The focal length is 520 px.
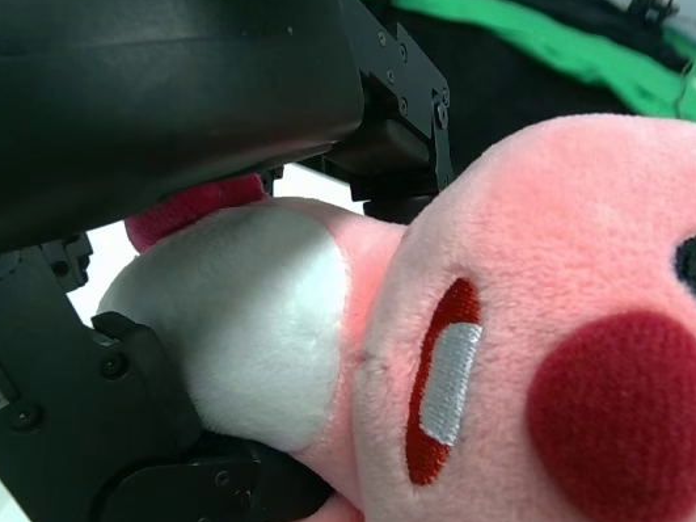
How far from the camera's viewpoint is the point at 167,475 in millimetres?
80

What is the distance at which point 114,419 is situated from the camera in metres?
0.08

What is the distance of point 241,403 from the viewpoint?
87 millimetres

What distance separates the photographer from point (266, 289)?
88 mm

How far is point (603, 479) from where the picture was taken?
0.06 metres

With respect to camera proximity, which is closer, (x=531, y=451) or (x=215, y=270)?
(x=531, y=451)

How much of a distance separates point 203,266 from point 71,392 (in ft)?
0.09

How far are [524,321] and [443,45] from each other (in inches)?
25.44

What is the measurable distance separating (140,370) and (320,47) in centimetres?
5.7

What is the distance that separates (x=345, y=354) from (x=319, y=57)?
0.156ft

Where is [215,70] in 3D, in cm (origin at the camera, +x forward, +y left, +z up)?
(6.8, 1.7, 2.5)

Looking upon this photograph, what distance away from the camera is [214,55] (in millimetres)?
68

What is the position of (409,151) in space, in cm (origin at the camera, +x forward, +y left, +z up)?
(12.5, -1.5, 2.6)

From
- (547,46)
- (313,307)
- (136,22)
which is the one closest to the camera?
(136,22)

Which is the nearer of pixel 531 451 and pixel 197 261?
pixel 531 451

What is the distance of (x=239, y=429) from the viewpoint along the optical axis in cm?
8.9

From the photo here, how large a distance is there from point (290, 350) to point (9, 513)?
182 millimetres

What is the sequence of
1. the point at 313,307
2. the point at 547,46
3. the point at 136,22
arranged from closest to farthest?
the point at 136,22 < the point at 313,307 < the point at 547,46

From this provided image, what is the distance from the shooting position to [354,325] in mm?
85

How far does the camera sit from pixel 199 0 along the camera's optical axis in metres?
0.07

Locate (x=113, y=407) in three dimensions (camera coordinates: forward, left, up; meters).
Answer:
(0.079, 0.035, -0.022)

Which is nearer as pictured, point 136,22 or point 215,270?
point 136,22

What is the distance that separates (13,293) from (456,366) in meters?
0.06
